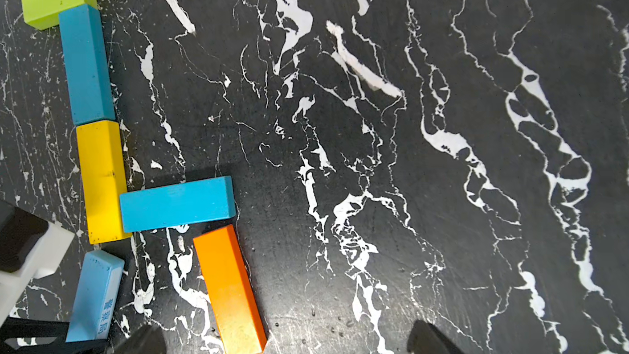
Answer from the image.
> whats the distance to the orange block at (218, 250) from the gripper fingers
138 mm
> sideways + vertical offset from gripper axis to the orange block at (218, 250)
53 mm to the left / 63 mm down
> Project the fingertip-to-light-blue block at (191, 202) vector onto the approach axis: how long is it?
129 mm
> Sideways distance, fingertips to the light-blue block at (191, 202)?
74 mm to the left
